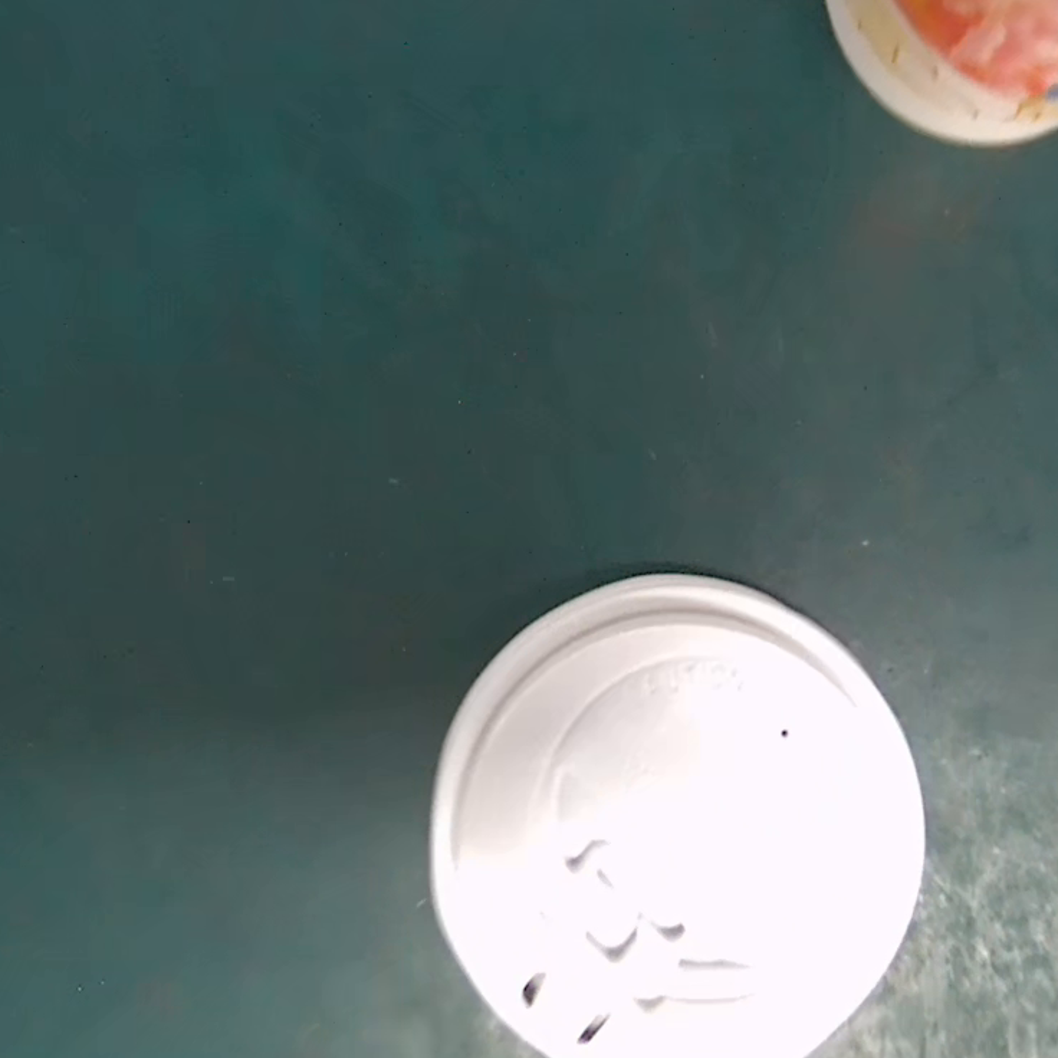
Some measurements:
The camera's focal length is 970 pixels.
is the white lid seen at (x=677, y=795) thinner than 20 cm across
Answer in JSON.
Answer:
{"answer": true}
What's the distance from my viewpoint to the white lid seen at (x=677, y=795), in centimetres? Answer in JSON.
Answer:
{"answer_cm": 17.2}
